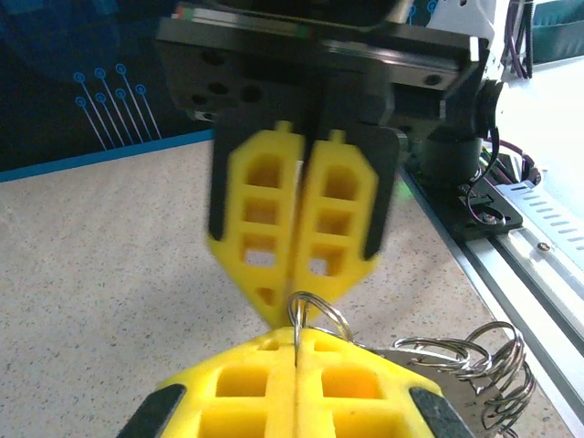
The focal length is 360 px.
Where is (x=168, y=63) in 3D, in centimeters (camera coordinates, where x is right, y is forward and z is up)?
(-3.7, 10.7, 4.7)

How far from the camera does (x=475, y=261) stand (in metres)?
0.32

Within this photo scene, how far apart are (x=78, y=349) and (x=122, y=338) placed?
4.0cm

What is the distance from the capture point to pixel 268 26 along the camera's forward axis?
10.4 cm

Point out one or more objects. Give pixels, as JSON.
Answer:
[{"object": "keyring", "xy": [310, 316]}]

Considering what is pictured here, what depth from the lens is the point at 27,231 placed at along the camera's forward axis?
0.49 metres

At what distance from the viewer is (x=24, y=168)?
2.232 ft

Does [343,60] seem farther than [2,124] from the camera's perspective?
No

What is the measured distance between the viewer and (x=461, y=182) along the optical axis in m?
0.38

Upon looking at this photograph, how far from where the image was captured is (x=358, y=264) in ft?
0.35

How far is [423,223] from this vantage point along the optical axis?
37.2 centimetres

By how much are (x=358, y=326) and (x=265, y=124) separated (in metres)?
0.23

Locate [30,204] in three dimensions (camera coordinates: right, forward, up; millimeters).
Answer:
(-407, 548, 21)

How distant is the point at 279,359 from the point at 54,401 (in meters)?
0.30

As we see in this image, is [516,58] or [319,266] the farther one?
[516,58]

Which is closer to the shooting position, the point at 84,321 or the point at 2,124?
the point at 84,321

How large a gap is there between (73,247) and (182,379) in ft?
1.49

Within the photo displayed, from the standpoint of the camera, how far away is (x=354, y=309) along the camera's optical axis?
0.30 meters
